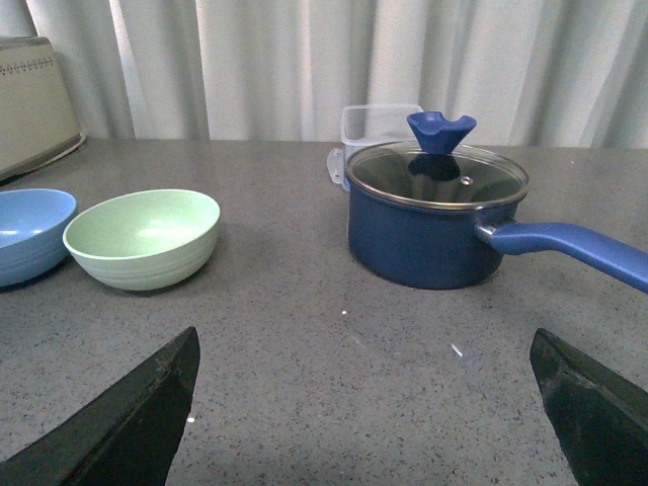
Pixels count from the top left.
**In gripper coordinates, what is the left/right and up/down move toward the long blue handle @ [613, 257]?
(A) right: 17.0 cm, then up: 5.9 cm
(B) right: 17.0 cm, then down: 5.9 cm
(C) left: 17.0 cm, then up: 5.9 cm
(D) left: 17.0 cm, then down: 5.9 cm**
B

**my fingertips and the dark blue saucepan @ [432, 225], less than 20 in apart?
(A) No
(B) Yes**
B

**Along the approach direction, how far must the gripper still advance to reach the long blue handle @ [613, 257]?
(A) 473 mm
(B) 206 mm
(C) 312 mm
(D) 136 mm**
D

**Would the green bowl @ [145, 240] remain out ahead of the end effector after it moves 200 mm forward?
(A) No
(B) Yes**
B

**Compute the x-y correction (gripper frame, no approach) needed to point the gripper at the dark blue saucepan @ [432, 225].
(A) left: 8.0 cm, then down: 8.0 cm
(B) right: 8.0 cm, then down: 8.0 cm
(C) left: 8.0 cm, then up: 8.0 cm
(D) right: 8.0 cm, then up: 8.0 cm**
B

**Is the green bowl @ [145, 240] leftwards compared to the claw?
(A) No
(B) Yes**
B

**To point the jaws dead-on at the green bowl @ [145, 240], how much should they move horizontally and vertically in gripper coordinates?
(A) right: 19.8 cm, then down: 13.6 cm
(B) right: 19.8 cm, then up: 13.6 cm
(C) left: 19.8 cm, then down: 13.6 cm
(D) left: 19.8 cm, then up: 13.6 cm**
C

